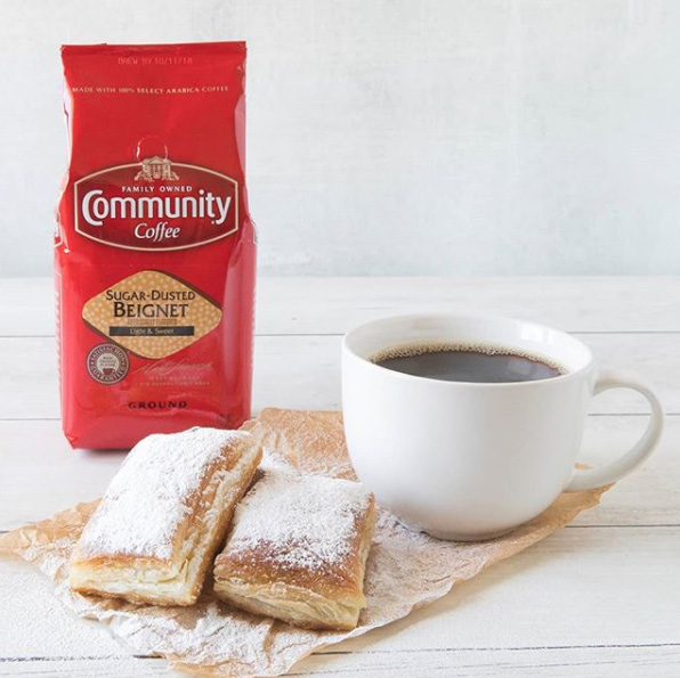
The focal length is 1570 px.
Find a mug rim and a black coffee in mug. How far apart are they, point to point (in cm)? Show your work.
Mug rim: at (467, 316), depth ≈ 76.3 cm
Black coffee in mug: at (468, 364), depth ≈ 73.8 cm
Offset in the image plane ≈ 2.3 cm
Depth offset = 76.3 − 73.8 = 2.5 cm
Distance = √(offset in the image plane² + depth offset²) = √(2.3² + 2.5²) = 3.4 cm
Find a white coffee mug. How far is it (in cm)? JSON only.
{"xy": [475, 427], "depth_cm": 67.5}
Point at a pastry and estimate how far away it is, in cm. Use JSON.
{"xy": [163, 517], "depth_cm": 65.3}
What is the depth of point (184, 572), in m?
0.643
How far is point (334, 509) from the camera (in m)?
0.672
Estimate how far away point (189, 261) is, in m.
0.797
